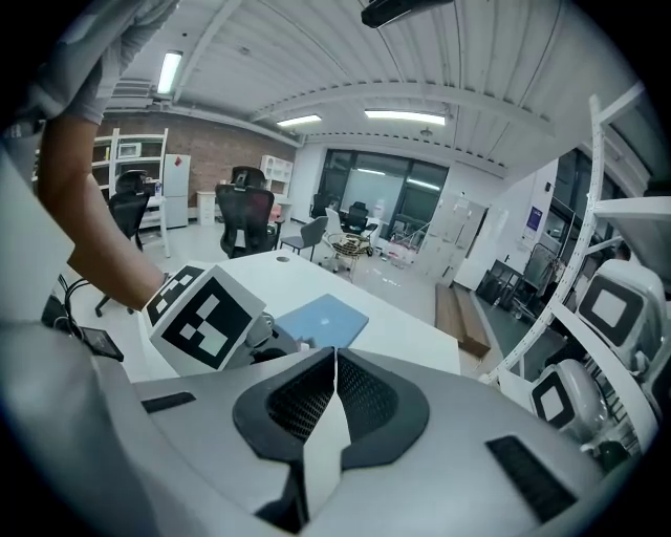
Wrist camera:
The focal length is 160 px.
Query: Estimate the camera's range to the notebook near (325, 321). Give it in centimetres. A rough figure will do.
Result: It's 38 centimetres away.
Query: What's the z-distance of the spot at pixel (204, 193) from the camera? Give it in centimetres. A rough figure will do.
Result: It's 270 centimetres away.
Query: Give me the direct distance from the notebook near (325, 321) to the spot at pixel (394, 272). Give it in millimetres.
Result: It's about 2960 millimetres.
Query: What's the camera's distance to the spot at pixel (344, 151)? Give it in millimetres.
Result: Approximately 3997 millimetres.
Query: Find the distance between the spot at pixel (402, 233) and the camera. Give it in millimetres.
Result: It's about 3795 millimetres away.
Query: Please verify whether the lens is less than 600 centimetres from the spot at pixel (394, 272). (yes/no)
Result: yes
